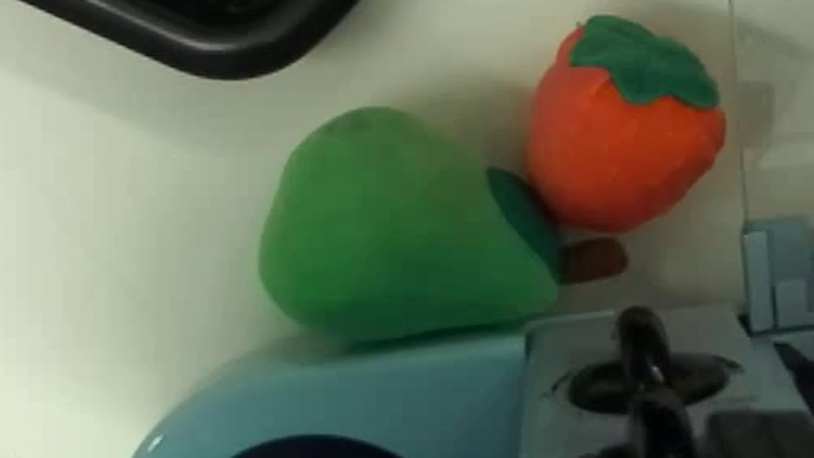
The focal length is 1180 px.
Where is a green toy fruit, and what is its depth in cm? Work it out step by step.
Position in the image: (406, 243)
Edge pixels: (266, 224), (550, 224)
Size in the image = 550 - 266 = 284 px
True size ≈ 7.6 cm
Distance from the camera = focal length · true size / size in the image = 1180 · 7.6 / 284 = 31.6 cm
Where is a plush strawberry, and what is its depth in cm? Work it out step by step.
Position in the image: (628, 118)
Edge pixels: (569, 224), (671, 40)
Size in the image = √((671 - 569)² + (224 - 40)²) = 210 px
True size ≈ 5.5 cm
Distance from the camera = focal length · true size / size in the image = 1180 · 5.5 / 210 = 30.9 cm
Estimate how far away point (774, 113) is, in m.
0.341
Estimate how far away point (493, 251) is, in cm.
30.8
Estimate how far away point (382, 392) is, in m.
0.326
